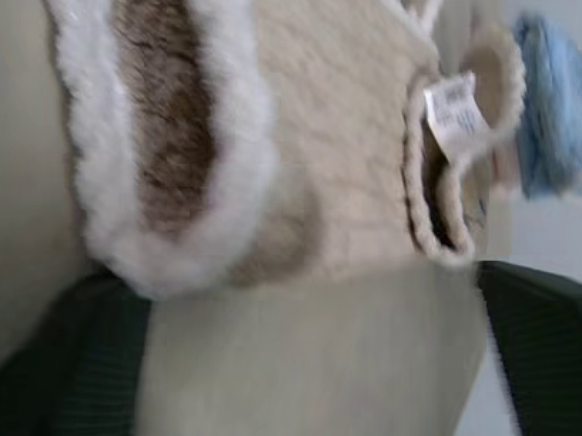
Q1. Which is the more distant of the spot at pixel <174, 413> and the spot at pixel <397, 160>?
A1. spot at pixel <397, 160>

Q2. I want to know how far the spot at pixel <50, 86> is from the camera. Measure in centimeters. No need to be exact. Digits only.
A2. 9

Q3. Looking at this photo, what's the depth of the spot at pixel <381, 19> in centimeters? No need to be exact. Digits only.
A3. 23

Q4. What depth would a depth sensor at the camera report for the spot at pixel <176, 90> in centimeters? No need to be exact. Digits only.
A4. 10

